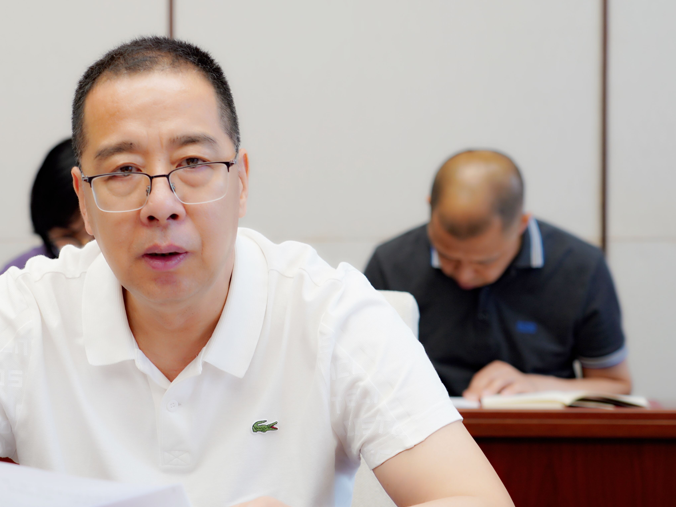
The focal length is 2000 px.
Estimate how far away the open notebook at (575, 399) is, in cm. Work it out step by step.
Endpoints: (481, 399), (648, 400)
Physical span: about 31.1 cm
Apparent span = sqrt((648 - 481)^2 + (400 - 399)^2) = 167 px
Distance from the camera = focal length * physical span / apparent span = 2000 * 31.1 / 167 = 372.5 cm
